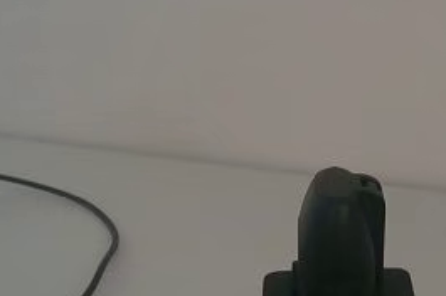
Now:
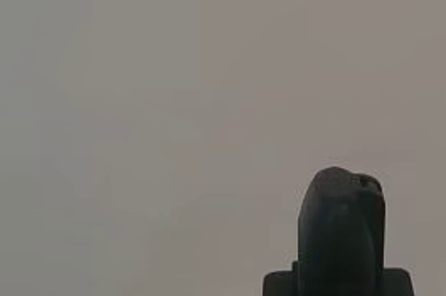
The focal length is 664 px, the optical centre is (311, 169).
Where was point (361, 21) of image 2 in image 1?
out of view
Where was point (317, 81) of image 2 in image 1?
out of view
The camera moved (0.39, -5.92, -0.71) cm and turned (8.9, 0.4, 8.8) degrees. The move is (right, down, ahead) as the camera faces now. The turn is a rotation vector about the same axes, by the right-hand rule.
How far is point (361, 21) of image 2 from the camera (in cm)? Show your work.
In image 1: out of view, so can't triangulate
Estimated depth ≈ 48.4 cm
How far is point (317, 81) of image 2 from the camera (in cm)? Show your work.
In image 1: out of view, so can't triangulate
Estimated depth ≈ 50.4 cm
